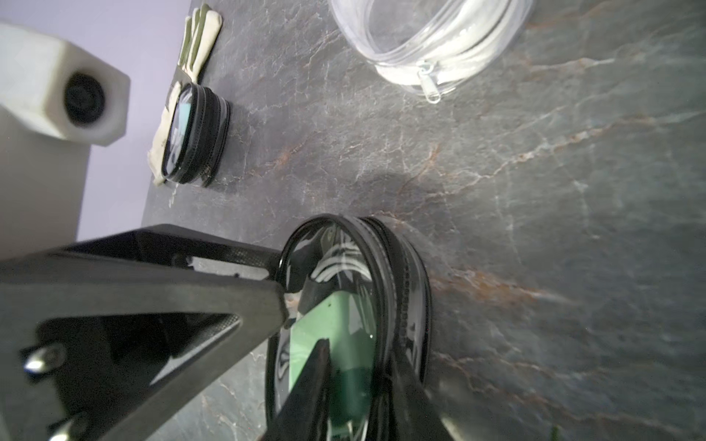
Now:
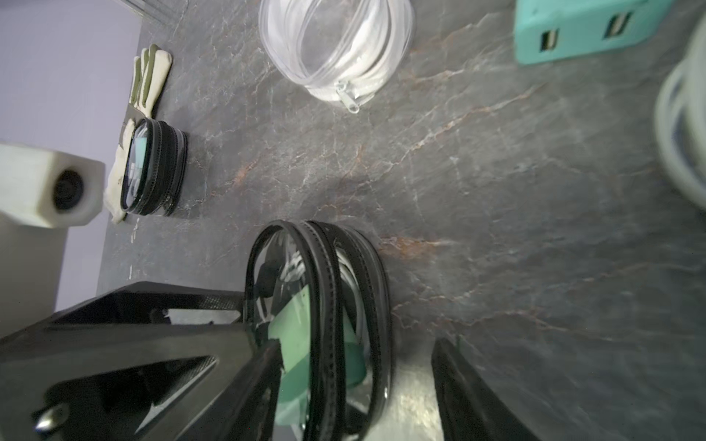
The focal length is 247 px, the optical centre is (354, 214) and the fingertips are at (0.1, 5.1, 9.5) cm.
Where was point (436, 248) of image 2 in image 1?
[534, 300]
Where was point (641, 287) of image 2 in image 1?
out of view
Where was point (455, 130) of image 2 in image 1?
[587, 145]
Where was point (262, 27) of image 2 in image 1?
out of view
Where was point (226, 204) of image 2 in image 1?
[264, 187]
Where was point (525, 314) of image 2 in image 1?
[679, 433]
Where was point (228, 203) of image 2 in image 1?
[266, 186]
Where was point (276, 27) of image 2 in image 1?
out of view
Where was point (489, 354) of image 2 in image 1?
out of view
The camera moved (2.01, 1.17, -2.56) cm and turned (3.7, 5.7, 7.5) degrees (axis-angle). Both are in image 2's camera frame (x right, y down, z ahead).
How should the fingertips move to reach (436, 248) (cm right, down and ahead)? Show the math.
In image 1: (534, 300)
Lens distortion: small
Without the rotation = (534, 300) rotated by (-3.7, -5.7, -7.5) degrees = (512, 290)
Parallax in x = 512 - 436 = 76 px
Pixels from centre = 512 - 354 = 158 px
Depth = (focal length * move right - pixels from centre * move ahead) / parallax = (247 * 2.01 - 158 * (-2.56)) / 76 = (496.47 - (-404.48)) / 76 = 900.95 / 76 = 11.9 cm
Right of the camera = (x - centre x) * depth / focal length = (436 - 354) * 11.9 / 247 = 4.0 cm
Down from the camera = (y - centre y) * depth / focal length = (248 - 214) * 11.9 / 247 = 1.6 cm
Offset = (right, down, depth) - fingertips = (4.0, 1.6, 11.9) - (0.1, 5.1, 9.5) = (3.9, -3.5, 2.4) cm
If I closed now, would that point be between the fingertips? no
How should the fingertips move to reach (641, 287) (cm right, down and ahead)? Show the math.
In image 1: out of view, so can't triangulate
Estimated depth: about 8.1 cm
Right of the camera = (x - centre x) * depth / focal length = (641 - 354) * 8.1 / 247 = 9.4 cm
Down from the camera = (y - centre y) * depth / focal length = (287 - 214) * 8.1 / 247 = 2.4 cm
Offset = (right, down, depth) - fingertips = (9.4, 2.4, 8.1) - (0.1, 5.1, 9.5) = (9.3, -2.7, -1.4) cm
If I closed now, would that point be between the fingertips? no
